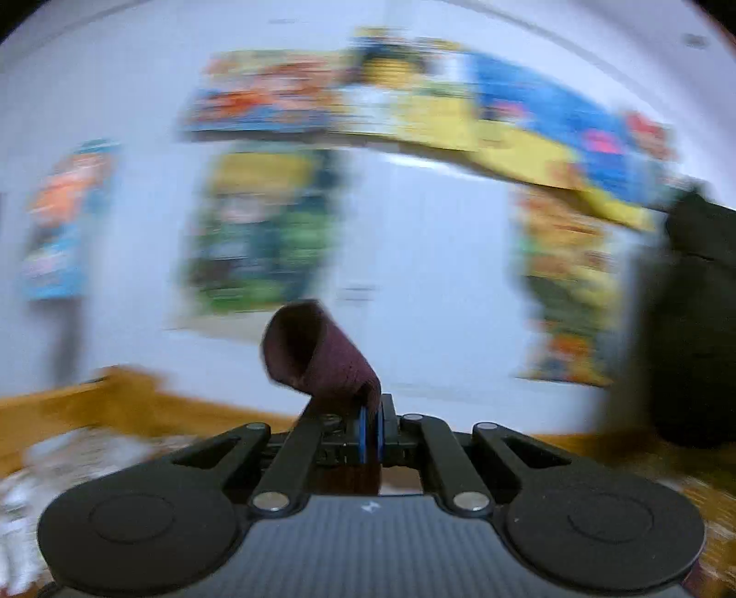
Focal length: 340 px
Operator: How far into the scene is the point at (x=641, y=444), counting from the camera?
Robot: 51 cm
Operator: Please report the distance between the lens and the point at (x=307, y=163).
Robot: 54 cm
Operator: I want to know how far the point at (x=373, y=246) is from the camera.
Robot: 55 cm
